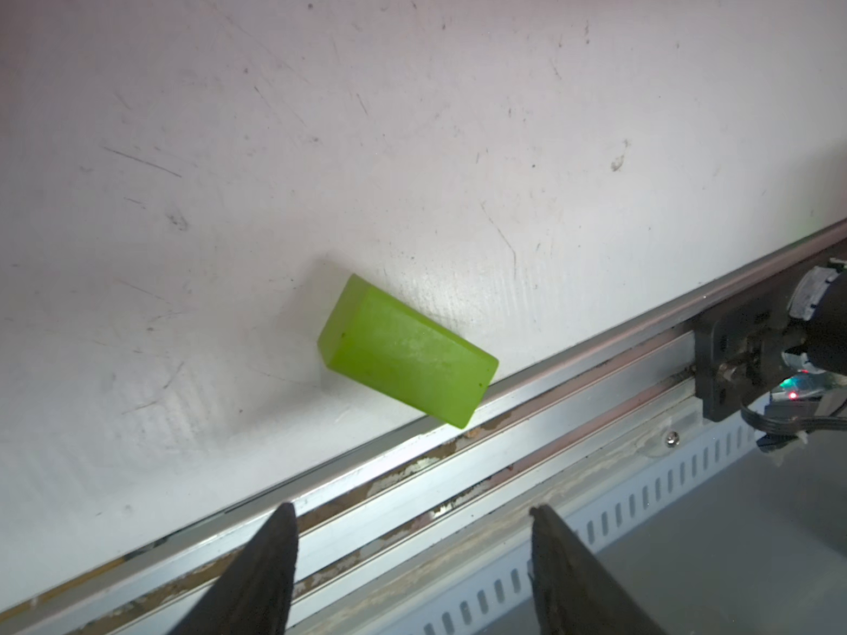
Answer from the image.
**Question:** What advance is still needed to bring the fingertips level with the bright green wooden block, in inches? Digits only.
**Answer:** 1.9

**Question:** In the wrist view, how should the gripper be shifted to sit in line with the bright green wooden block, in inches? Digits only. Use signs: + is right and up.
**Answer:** -0.3, 0.9

